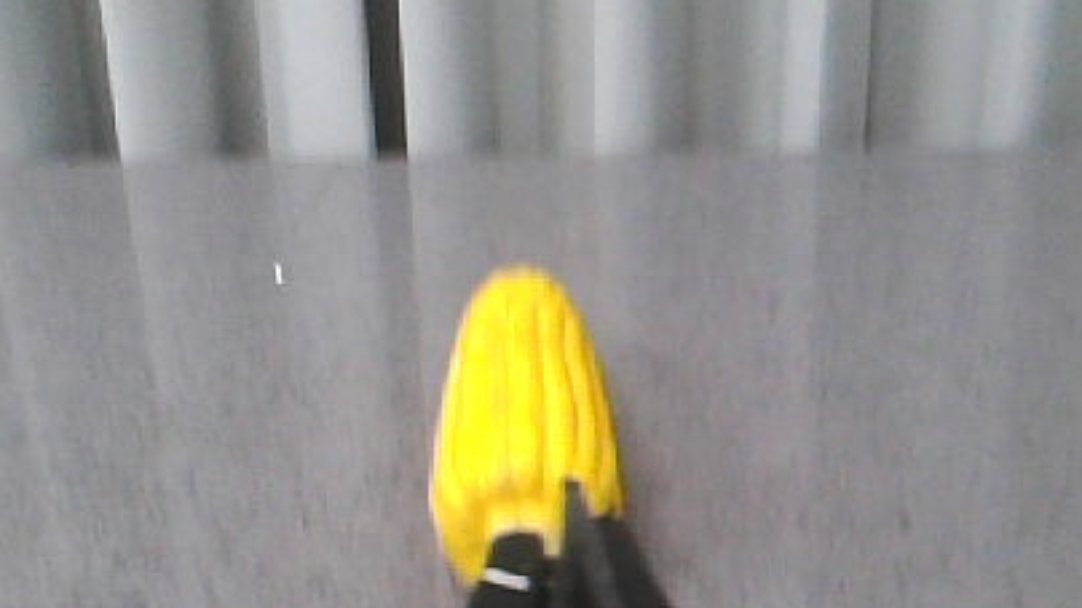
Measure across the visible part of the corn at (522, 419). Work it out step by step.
True size ~ 5.0 cm
Edges: (438, 431), (611, 408)
Size in pixels = sqrt((611 - 438)**2 + (431 - 408)**2) = 175 px
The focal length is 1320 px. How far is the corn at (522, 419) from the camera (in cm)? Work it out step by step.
Depth = focal length * true size / size in pixels = 1320 * 5.0 / 175 = 37.7 cm
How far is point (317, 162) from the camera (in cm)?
77.6
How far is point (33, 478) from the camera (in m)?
0.417
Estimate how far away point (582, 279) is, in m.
0.578
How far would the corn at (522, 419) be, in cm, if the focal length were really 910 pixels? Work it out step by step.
Depth = focal length * true size / size in pixels = 910 * 5.0 / 175 = 26.0 cm
